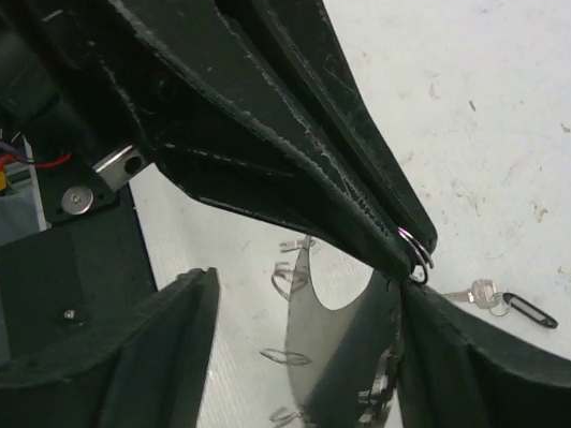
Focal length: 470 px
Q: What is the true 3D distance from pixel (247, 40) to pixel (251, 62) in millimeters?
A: Approximately 7 millimetres.
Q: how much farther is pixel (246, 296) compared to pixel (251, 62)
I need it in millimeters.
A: Approximately 309 millimetres.
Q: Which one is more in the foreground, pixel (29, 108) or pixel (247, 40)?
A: Pixel (247, 40).
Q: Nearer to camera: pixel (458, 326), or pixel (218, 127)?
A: Pixel (458, 326).
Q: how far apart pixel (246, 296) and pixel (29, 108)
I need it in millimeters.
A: Approximately 231 millimetres.
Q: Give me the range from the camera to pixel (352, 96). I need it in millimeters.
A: Approximately 113 millimetres.
